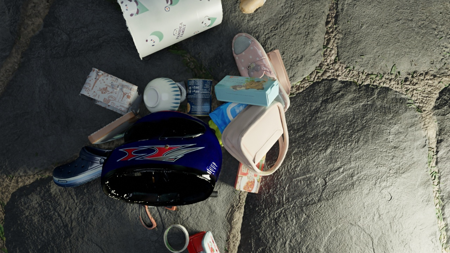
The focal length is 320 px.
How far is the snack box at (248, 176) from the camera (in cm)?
102.8
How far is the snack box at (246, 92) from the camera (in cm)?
93.7
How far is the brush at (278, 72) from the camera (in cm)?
99.3
